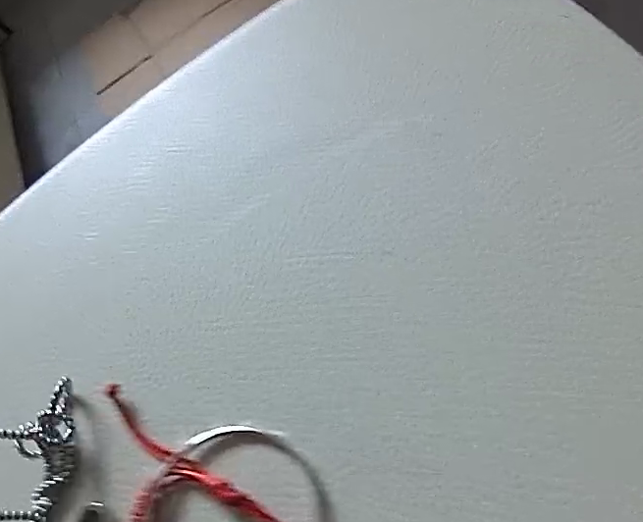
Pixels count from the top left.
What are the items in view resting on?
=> A pale, lightly textured flat surface
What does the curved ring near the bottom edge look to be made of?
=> It looks like shiny, silver-coloured metal.
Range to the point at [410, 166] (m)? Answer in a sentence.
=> Looking through the camera, the point at [410, 166] is about 0.173 m away.
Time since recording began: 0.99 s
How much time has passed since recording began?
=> 0.99 s
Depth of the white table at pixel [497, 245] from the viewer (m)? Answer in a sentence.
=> The white table at pixel [497, 245] lies at roughly 0.153 m from the camera.
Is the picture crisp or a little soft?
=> It is a little soft, with fine details slightly blurred.
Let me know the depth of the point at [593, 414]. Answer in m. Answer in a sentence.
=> Seen from the camera, the point at [593, 414] lies at a depth of 0.125 m.
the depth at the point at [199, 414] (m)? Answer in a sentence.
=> The estimated depth of the point at [199, 414] from the camera is 0.160 m.
